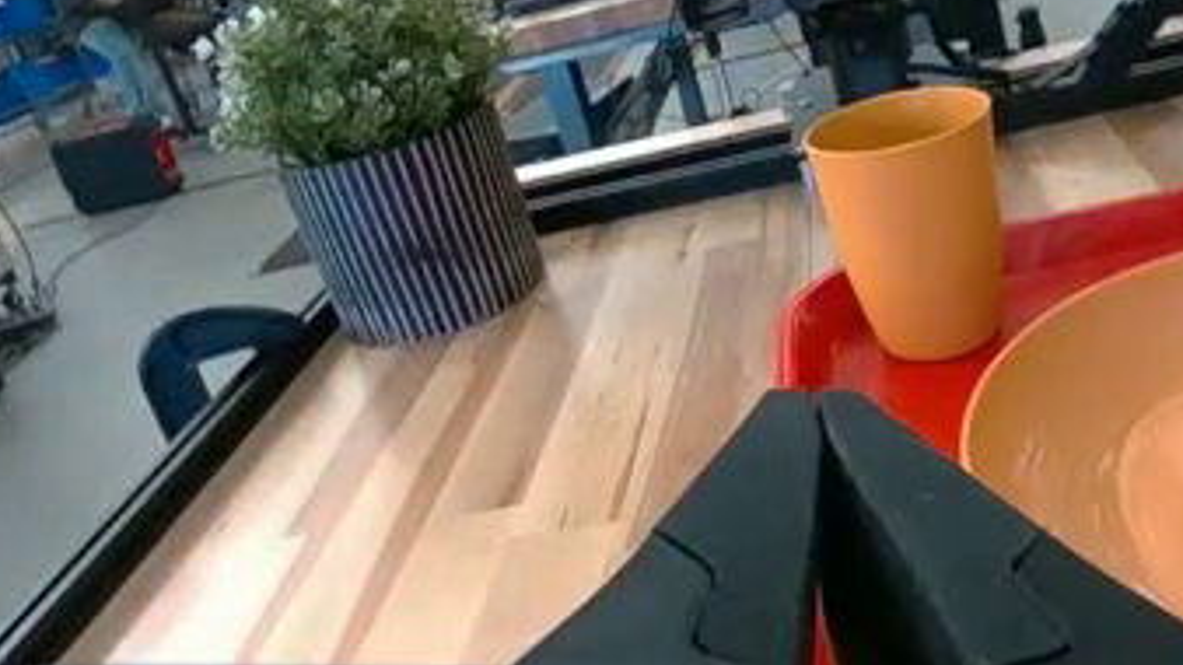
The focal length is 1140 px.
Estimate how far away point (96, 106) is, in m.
4.952
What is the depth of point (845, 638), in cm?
8.7
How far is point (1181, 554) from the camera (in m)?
0.345
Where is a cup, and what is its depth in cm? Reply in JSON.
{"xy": [911, 218], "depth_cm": 45.5}
